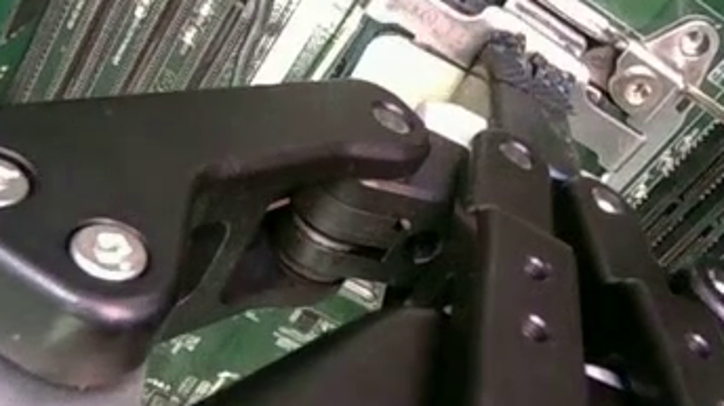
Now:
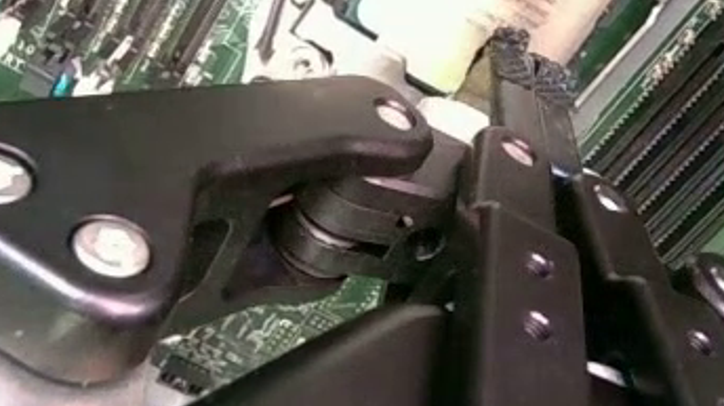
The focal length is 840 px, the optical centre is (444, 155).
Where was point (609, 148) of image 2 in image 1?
hidden
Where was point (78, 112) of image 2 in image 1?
on the gripper
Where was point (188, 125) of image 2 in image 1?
on the gripper
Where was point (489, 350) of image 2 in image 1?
on the gripper
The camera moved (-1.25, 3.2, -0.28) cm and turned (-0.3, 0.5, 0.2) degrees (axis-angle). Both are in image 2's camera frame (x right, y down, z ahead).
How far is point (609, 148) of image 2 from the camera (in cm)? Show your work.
In image 1: hidden, so can't triangulate
Estimated depth ~ 19.2 cm
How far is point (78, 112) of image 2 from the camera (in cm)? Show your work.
In image 1: it moves with the camera, so can't triangulate
Estimated depth ~ 8.2 cm
